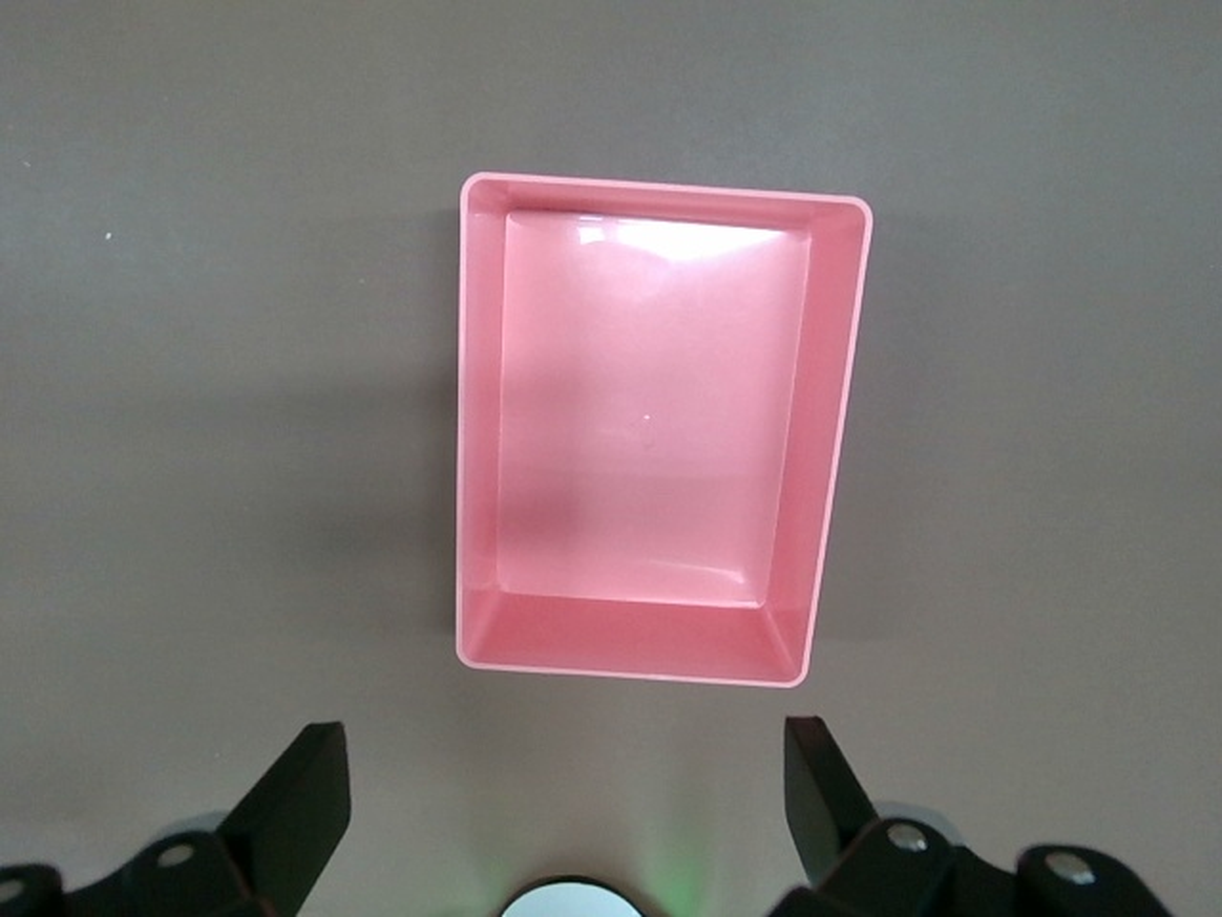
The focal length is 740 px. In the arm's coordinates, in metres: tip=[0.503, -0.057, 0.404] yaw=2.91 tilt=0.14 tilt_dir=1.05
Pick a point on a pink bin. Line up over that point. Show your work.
Pink bin: pixel (655, 352)
Spot straight below the gripper: (616, 408)
Offset right in the picture ~ 0.029 m
Offset up in the picture ~ 0.042 m
Picture right, in the arm's axes = (cos(yaw), sin(yaw)) = (cos(2.91), sin(2.91)) = (-0.973, 0.230)
Picture up, in the arm's axes = (-sin(yaw), cos(yaw)) = (-0.230, -0.973)
Move = offset right * picture right + offset up * picture up = 0.029 * (-0.973, 0.230) + 0.042 * (-0.230, -0.973) = (-0.038, -0.034) m
New position = tip + move = (0.503, -0.057) + (-0.038, -0.034) = (0.465, -0.091) m
Length of the move = sqrt((-0.038)**2 + (-0.034)**2) = 0.051 m
Lined up already (within 0.02 m)? 0.051 >= 0.02, so no
